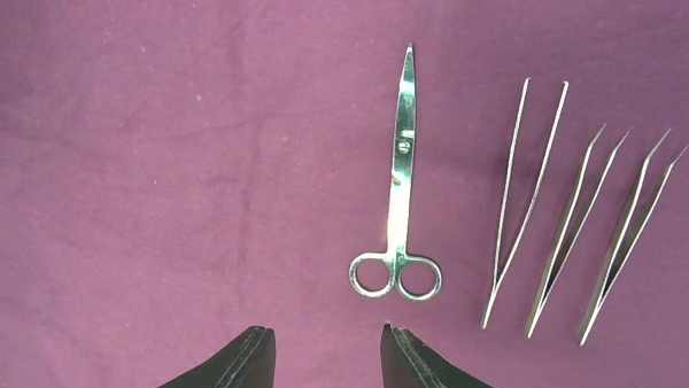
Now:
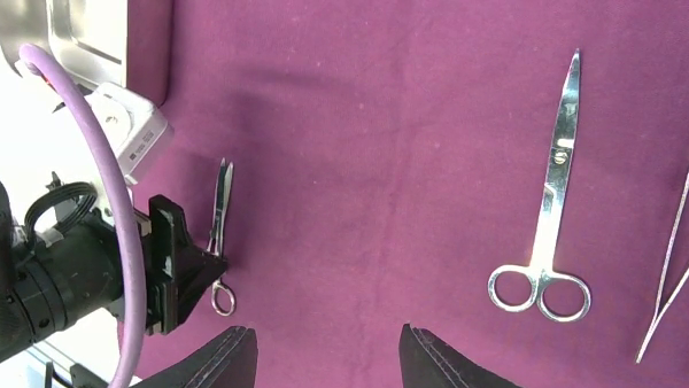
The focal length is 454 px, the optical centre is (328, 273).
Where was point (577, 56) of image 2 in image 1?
[410, 51]
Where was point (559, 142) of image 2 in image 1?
[402, 133]
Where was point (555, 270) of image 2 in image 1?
[408, 254]
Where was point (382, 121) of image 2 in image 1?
[224, 113]
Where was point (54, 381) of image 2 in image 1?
out of view
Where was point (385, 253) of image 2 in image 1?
[243, 253]
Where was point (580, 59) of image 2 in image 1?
[413, 53]
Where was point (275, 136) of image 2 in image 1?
[99, 132]
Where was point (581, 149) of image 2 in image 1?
[421, 139]
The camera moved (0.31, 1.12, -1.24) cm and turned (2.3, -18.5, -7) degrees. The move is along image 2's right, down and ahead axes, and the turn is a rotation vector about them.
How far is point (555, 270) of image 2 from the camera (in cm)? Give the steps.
Same point in image 1: (408, 254)
Lens distortion: small
Without the rotation = (408, 254) rotated by (-2.3, 18.5, 7) degrees = (575, 292)
Shift in y = 292 − 270 = 22 px
Pixels from centre = 292 − 273 = 19 px
Depth = (focal length × move down − pixels from centre × move ahead) / shift = (454 × 1.12 − 19 × (-1.24)) / 22 = (508.48 − (-23.56)) / 22 = 532.04 / 22 = 24.2 cm
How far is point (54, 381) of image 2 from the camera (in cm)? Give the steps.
Same point in image 1: out of view, so can't triangulate
Depth ≈ 66.8 cm
